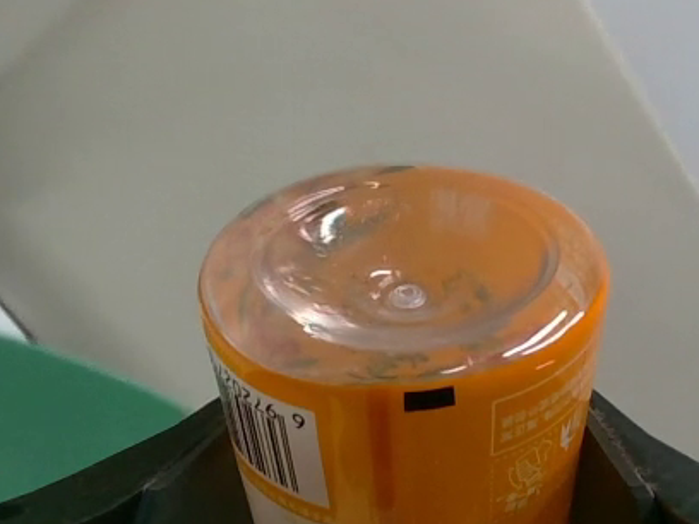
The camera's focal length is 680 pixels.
To grasp the white barcode label near (274,434), the jaws have to slide left.
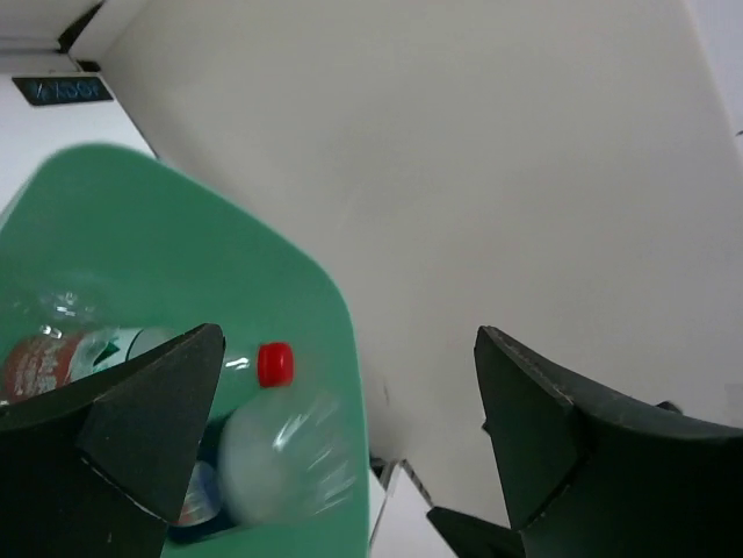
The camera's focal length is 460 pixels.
To grasp the mint-green bin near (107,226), the jaws have to slide left.
